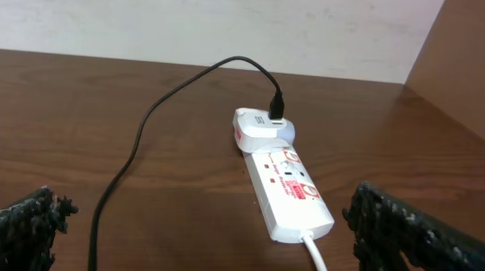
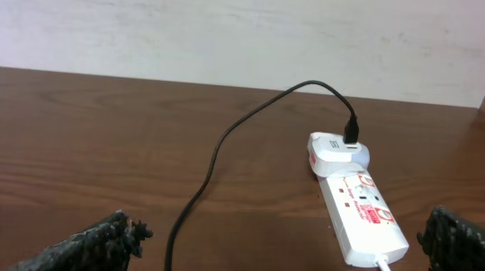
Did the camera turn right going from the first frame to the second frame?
no
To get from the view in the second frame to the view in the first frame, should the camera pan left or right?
right
